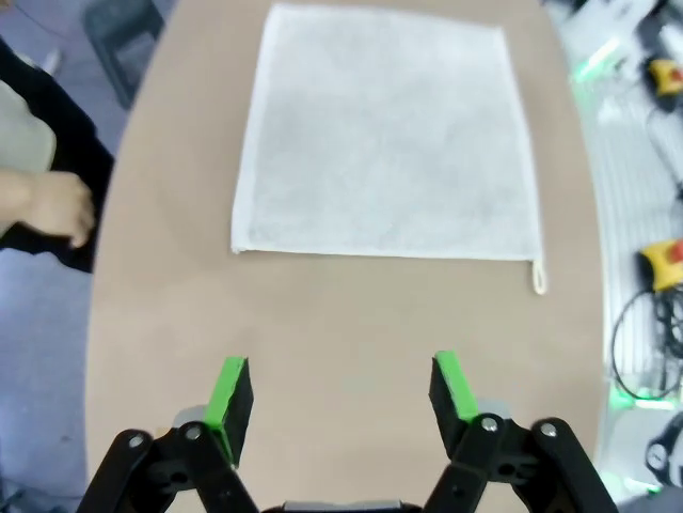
* **camera proximity the surface at (x=346, y=337) vs the surface at (x=616, y=229):** surface at (x=346, y=337)
* **camera-to-white towel at pixel (x=384, y=133) distance (centimetres):** 42.2
* **shallower of the surface at (x=615, y=470) and the surface at (x=83, y=291):** surface at (x=615, y=470)
